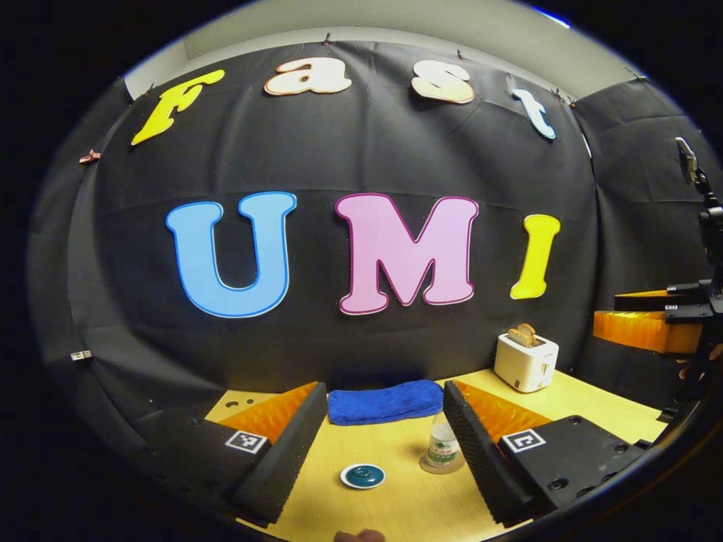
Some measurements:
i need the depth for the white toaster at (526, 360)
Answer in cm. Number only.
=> 47.8
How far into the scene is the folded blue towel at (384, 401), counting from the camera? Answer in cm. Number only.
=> 56.7
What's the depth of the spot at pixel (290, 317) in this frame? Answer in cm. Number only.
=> 52.8
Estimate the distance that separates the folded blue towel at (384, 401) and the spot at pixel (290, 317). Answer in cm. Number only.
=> 36.8
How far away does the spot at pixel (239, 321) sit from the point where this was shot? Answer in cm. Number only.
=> 50.9
